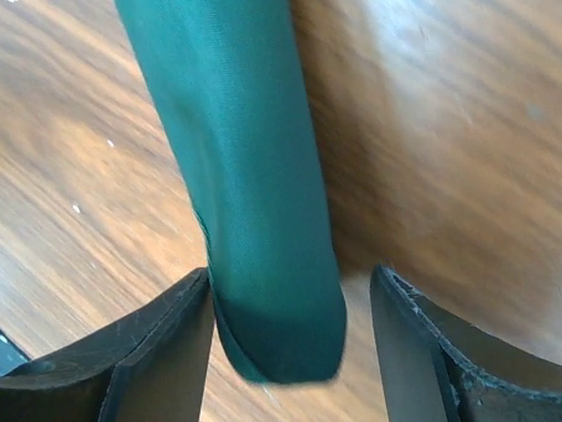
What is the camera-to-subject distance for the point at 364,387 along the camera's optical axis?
0.175 meters

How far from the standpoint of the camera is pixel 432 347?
8.4 cm

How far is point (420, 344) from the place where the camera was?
3.53 inches

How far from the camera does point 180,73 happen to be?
0.399 feet

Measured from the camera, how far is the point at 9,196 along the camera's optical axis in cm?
24.8

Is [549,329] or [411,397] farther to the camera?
[549,329]

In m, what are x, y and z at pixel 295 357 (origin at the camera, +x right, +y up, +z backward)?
(0.004, -0.040, -0.133)

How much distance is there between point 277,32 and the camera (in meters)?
0.116

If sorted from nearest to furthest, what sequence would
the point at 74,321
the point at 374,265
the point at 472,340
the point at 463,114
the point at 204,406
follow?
1. the point at 472,340
2. the point at 463,114
3. the point at 374,265
4. the point at 204,406
5. the point at 74,321

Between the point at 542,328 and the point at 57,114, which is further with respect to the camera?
the point at 57,114

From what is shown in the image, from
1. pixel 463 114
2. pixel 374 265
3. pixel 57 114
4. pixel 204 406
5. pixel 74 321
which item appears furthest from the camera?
pixel 74 321

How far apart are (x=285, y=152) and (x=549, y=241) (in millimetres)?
70

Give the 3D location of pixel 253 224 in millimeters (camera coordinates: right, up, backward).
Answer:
(-7, -3, -123)

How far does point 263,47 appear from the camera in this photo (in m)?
0.114

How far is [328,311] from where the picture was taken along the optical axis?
13.2 cm

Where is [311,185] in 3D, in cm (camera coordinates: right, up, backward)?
(0.8, 0.7, -12.6)

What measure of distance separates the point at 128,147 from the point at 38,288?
133 mm

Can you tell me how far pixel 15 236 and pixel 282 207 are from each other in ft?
0.653

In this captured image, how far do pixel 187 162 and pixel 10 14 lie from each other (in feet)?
0.373

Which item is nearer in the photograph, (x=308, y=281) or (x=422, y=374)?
(x=422, y=374)

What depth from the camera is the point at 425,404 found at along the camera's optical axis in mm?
86

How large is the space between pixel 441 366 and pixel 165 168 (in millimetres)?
131
